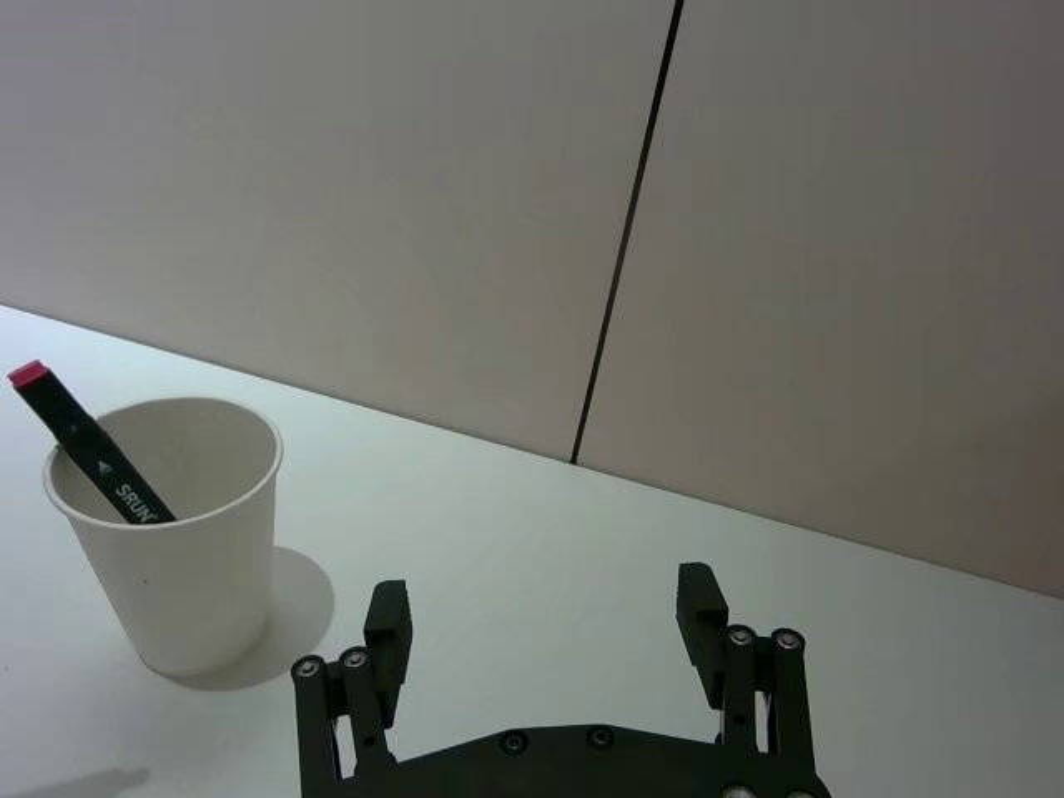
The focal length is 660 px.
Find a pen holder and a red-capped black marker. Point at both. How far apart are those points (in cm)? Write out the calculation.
Pen holder: at (168, 532), depth ≈ 24.2 cm
Red-capped black marker: at (88, 446), depth ≈ 25.8 cm
Difference across the image ≈ 5.1 cm
Depth difference = 25.8 - 24.2 = 1.6 cm
Distance = √(difference across the image² + depth difference²) = √(5.1² + 1.6²) = 5.3 cm
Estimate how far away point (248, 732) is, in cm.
31.1
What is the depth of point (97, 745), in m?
0.30
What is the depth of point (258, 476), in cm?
30.4
